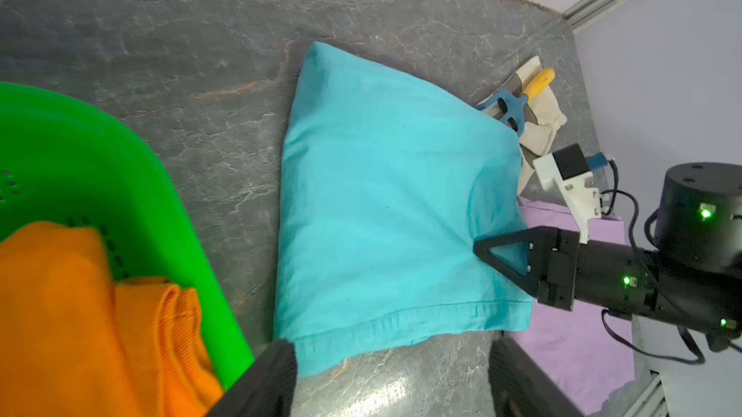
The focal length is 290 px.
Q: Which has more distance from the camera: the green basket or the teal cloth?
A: the teal cloth
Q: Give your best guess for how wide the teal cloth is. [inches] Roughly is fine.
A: about 10 inches
